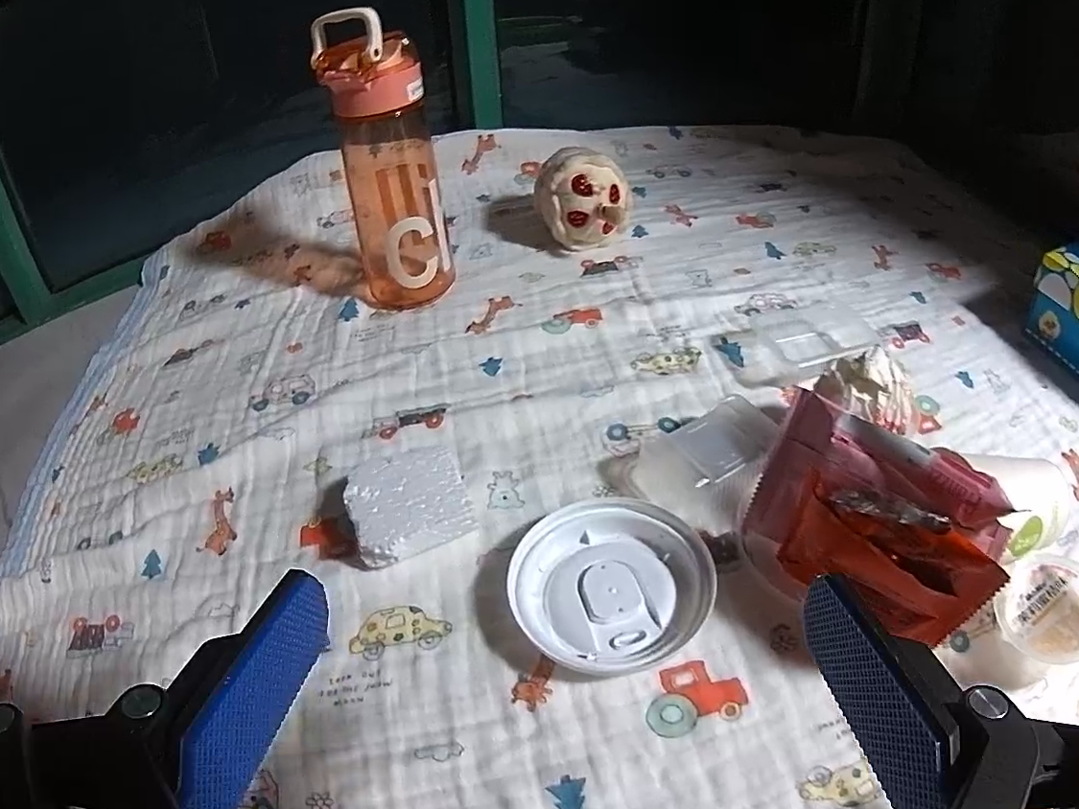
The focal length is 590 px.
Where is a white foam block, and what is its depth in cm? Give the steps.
Location: (409, 505)
Endpoints: (350, 522), (467, 483)
Size in pixels = sqrt((467 - 350)^2 + (522 - 483)^2) = 123 px
Actual size ≈ 6.3 cm
Depth = focal length * actual size / size in pixels = 590 * 6.3 / 123 = 30.2 cm
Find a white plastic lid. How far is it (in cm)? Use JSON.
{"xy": [612, 596], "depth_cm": 27.1}
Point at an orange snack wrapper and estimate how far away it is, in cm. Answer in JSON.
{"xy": [883, 548], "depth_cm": 20.9}
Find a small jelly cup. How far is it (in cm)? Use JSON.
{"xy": [1051, 620], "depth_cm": 20.1}
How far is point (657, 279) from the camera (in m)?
0.47
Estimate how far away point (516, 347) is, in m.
0.41
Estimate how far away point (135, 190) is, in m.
0.51
